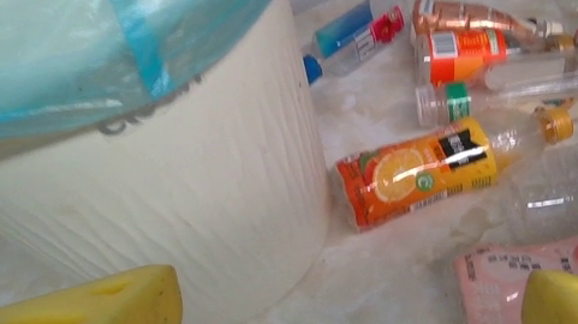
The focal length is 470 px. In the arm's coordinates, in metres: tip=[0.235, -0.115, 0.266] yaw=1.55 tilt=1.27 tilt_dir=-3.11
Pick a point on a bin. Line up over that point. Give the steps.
Bin: at (152, 175)
Spot straight below the gripper: below the picture
Error right in the picture: about -0.111 m
Error up in the picture: about 0.105 m
Picture right, in the arm's axes = (cos(yaw), sin(yaw)) = (cos(1.55), sin(1.55)) = (0.021, 1.000)
Picture up, in the arm's axes = (-sin(yaw), cos(yaw)) = (-1.000, 0.021)
Move = error right * picture right + error up * picture up = -0.111 * (0.021, 1.000) + 0.105 * (-1.000, 0.021) = (-0.107, -0.109) m
Target = tip + move = (0.235, -0.115) + (-0.107, -0.109) = (0.128, -0.224) m
Length of the move = sqrt((-0.107)^2 + (-0.109)^2) = 0.153 m
Lined up already (within 0.02 m)? 0.153 >= 0.02, so no
